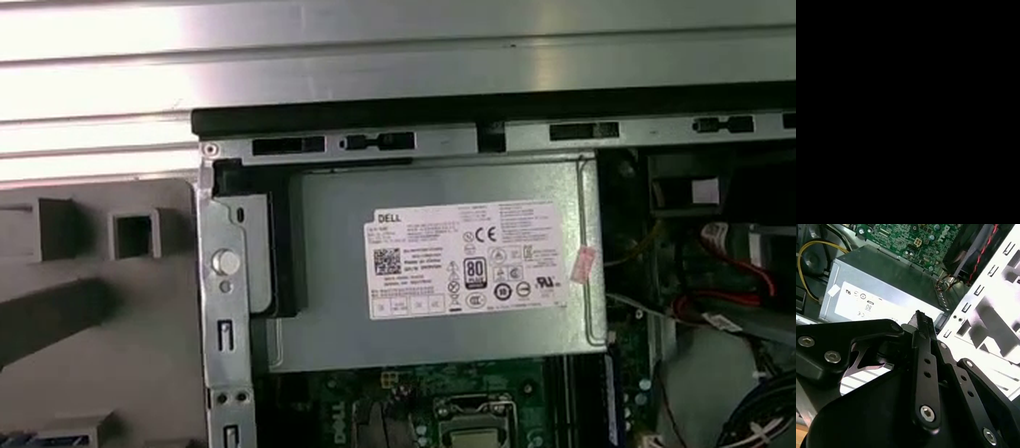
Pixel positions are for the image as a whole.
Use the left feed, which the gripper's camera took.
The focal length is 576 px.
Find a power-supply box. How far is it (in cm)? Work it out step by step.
Position in the image: (448, 265)
Endpoints: (297, 269), (593, 251)
Size in the image = √((593 − 297)² + (269 − 251)²) = 297 px
True size ≈ 11.6 cm
Depth = focal length × true size ÷ size in the image = 576 × 11.6 ÷ 297 = 22.5 cm
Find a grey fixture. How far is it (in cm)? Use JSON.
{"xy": [74, 308], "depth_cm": 33.4}
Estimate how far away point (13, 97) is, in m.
0.378
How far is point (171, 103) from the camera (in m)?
0.380
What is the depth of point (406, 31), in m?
0.386
